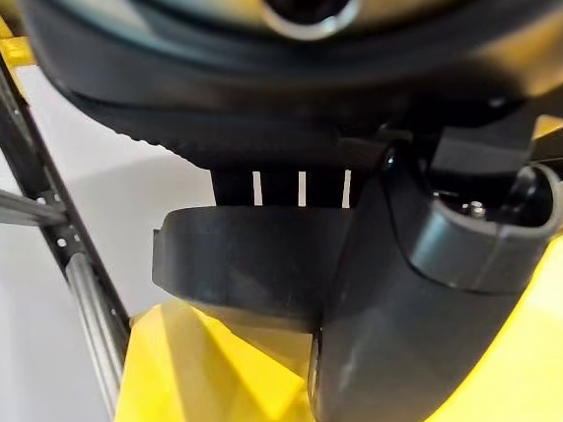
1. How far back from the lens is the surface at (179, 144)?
7.4 centimeters
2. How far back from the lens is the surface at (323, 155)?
7.8 centimeters
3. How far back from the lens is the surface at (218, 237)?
9.6 centimeters
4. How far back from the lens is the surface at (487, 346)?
6.1 centimeters
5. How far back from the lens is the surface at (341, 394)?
7.4 centimeters
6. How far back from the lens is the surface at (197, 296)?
9.4 centimeters
